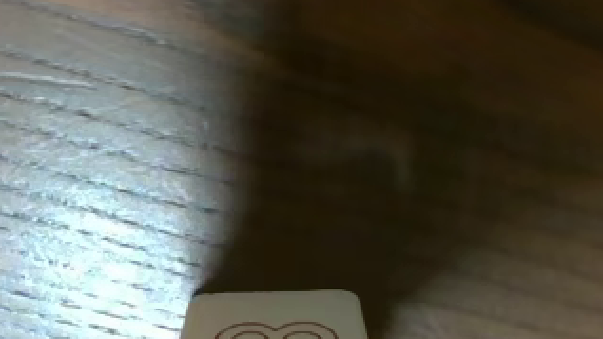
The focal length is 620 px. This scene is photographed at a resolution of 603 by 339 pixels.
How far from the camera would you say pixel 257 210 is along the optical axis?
0.103 metres

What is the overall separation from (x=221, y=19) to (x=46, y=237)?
0.156 ft

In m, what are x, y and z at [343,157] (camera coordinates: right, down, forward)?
(0.007, -0.002, 0.101)

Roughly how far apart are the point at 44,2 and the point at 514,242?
8.4 cm

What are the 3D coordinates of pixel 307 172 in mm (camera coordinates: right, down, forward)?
(1, 1, 101)

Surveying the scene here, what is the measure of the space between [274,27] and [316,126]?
0.65 inches

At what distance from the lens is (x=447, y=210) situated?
104 mm

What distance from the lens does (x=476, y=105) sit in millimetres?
99

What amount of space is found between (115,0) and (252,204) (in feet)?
0.125

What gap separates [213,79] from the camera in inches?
3.78

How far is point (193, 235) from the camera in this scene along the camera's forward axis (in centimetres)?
10.4

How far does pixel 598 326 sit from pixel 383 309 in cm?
3.9

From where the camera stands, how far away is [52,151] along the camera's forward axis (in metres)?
0.098

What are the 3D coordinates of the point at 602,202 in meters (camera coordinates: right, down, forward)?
(0.049, 0.006, 0.104)

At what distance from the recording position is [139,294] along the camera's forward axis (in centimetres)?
10.7

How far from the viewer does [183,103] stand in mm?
97

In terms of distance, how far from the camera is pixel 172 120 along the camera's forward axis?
98 millimetres

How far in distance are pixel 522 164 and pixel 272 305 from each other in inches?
1.84
